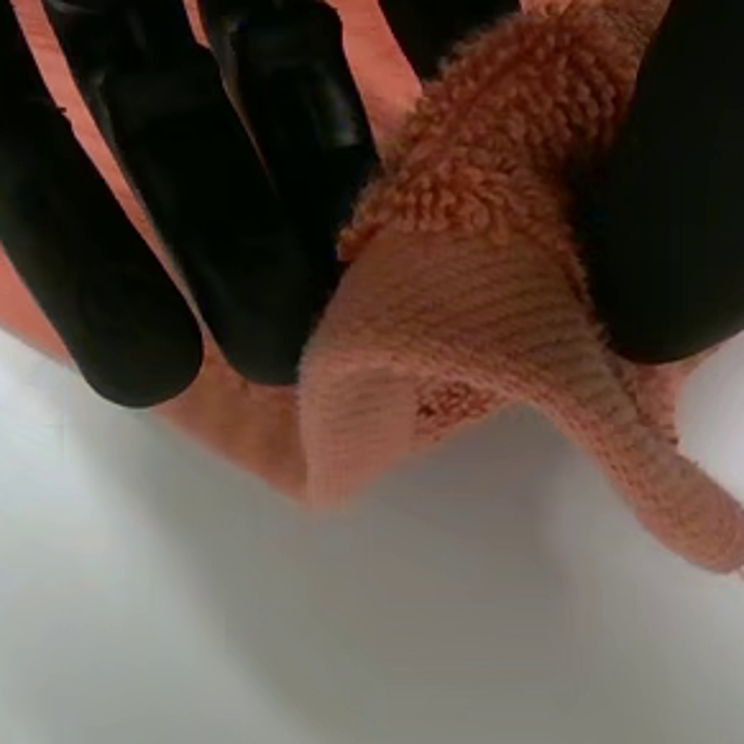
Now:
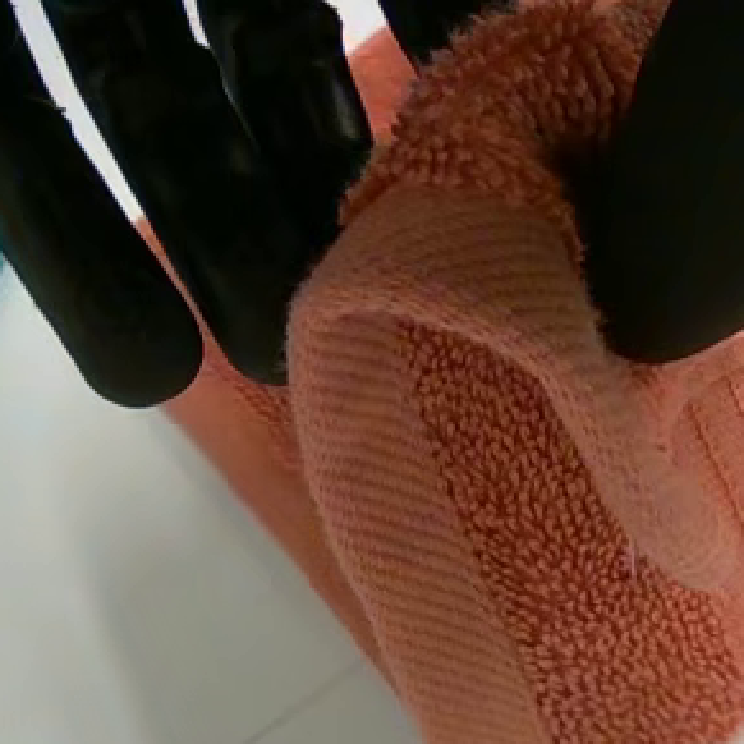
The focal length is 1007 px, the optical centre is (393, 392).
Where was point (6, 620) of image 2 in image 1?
out of view
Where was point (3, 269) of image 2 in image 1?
out of view
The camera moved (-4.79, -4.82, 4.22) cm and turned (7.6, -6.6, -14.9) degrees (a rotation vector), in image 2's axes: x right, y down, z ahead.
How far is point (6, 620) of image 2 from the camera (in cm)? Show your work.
Match in image 1: out of view, so can't triangulate
Depth: about 23.9 cm
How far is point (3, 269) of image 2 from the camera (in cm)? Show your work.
Match in image 1: out of view, so can't triangulate
Depth: about 31.4 cm
